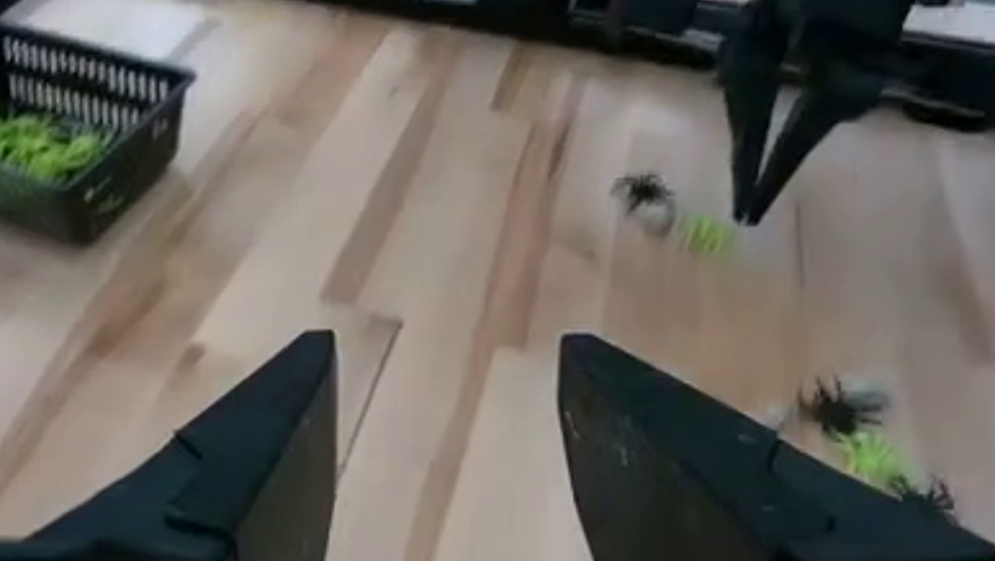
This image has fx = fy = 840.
vertical distance from gripper axis to the black spider at column 839, row 410 (gripper frame)?
Options: 139 mm down | 139 mm up
Answer:
139 mm down
What is the remaining forward travel for the fingers to reach the black spider at column 839, row 410?
Options: 208 mm | 108 mm
Answer:
208 mm
The black spider at column 839, row 410 left of the gripper?
Options: Yes | No
Answer:
No
